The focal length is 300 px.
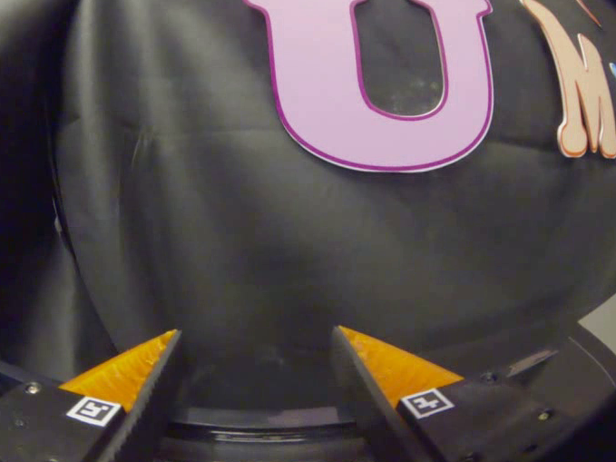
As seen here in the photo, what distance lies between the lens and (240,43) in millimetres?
265

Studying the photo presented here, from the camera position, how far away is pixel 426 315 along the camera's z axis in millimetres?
388

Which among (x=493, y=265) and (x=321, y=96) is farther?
(x=493, y=265)

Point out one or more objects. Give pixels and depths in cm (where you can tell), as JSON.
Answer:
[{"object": "washing machine", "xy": [256, 445]}, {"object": "black cloth wall", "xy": [237, 241], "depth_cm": 33.9}]

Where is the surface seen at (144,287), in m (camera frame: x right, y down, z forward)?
(-0.198, 0.083, 0.321)

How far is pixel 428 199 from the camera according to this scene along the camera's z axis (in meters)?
0.334

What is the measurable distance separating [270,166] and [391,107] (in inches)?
6.19

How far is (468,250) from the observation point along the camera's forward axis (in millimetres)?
359

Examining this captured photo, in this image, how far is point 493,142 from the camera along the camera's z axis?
30.4 cm

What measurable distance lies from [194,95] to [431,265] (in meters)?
0.373

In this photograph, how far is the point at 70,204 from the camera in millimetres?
257

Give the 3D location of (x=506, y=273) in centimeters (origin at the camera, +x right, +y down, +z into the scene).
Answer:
(30.3, 7.6, 37.2)

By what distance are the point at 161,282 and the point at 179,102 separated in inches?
9.87

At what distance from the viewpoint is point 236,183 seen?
0.319 meters

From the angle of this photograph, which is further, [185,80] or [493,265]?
[493,265]

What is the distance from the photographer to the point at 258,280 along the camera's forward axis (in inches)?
14.06

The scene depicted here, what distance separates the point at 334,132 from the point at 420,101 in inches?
4.41
